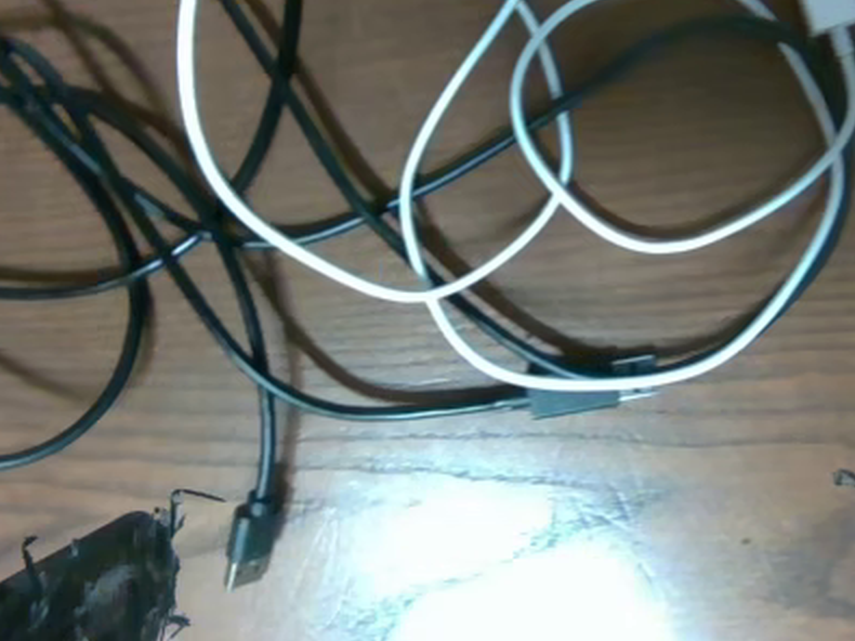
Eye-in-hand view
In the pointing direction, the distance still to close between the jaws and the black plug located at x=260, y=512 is 11.0 cm.
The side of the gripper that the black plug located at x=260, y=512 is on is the left.
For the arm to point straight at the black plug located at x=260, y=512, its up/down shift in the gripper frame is 8.0 cm down.
